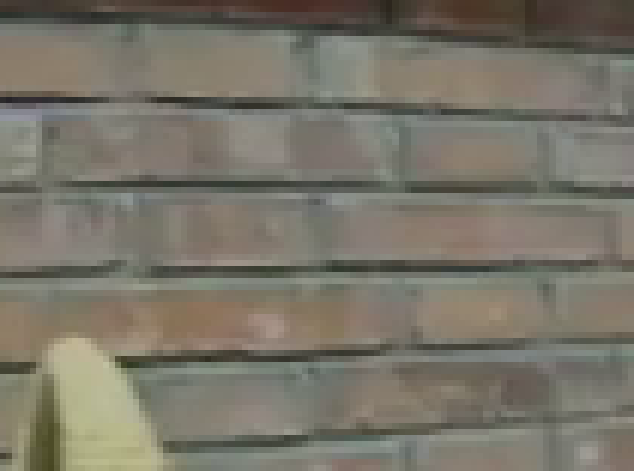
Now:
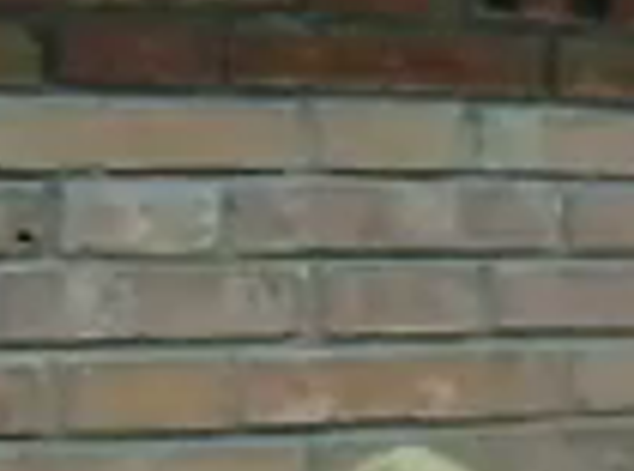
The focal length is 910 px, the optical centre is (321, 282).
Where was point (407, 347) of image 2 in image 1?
[235, 279]
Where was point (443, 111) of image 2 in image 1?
[275, 40]
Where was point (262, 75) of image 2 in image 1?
[88, 0]
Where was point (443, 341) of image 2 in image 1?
[273, 273]
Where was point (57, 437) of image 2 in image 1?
out of view
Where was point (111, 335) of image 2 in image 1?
out of view
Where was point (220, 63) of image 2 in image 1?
out of view
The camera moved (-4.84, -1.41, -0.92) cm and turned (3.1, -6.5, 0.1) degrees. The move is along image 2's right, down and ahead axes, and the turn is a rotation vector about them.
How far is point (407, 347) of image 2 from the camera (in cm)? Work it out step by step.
Match in image 1: (235, 279)
Lens distortion: small
With the camera's turn undone = (235, 279) rotated by (-3.1, 6.5, -0.1) degrees = (339, 328)
Disparity in x = 339 - 407 = -68 px
Pixels from centre = 339 - 321 = 18 px
Depth = (focal length × move right - pixels from centre × move ahead) / disparity = (910 × (-4.84) - 18 × (-0.92)) / (-68) = (-4404.4 - (-16.56)) / (-68) = -4387.84 / (-68) = 64.5 cm
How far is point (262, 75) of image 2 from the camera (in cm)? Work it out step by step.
Match in image 1: (88, 0)
Lens distortion: too large to triangulate
Depth ≈ 63.0 cm
